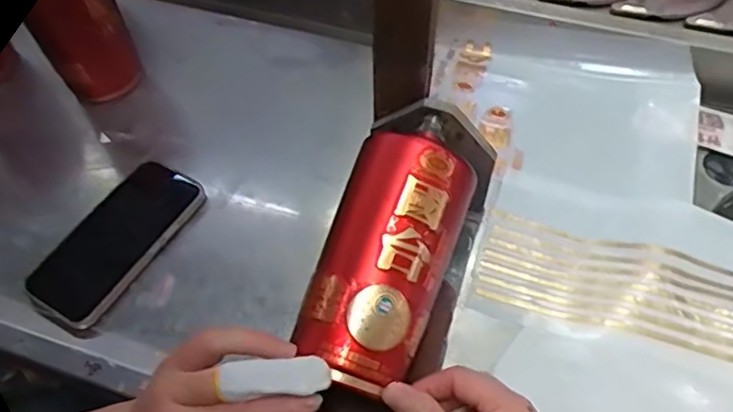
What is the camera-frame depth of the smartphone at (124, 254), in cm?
51.9
